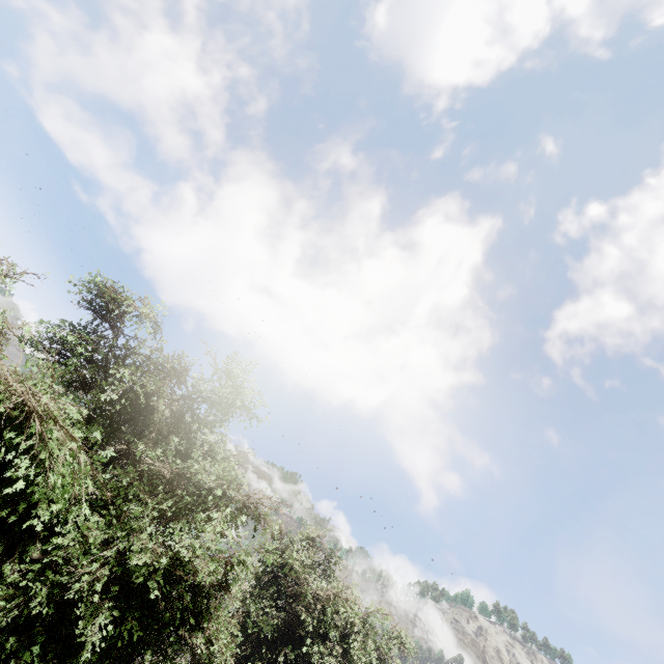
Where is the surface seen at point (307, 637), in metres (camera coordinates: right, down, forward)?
(-0.62, 7.80, 8.48)

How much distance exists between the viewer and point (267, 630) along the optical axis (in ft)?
27.3

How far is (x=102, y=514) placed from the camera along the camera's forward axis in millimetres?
4863

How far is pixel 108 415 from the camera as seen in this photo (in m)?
4.93

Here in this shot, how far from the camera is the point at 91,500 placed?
184 inches

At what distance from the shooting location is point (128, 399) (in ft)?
16.5

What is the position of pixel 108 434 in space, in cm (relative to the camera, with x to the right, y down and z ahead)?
(-338, 154, 502)

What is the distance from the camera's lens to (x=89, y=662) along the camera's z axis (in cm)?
406

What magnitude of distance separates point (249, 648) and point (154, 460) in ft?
24.6

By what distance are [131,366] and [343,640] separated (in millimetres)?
9437

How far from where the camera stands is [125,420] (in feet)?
17.4

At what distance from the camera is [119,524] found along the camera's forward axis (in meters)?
4.01

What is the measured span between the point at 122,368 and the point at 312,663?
8633mm

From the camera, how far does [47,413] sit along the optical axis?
8.88 feet

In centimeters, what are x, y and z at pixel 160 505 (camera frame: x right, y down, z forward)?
(-233, 236, 451)
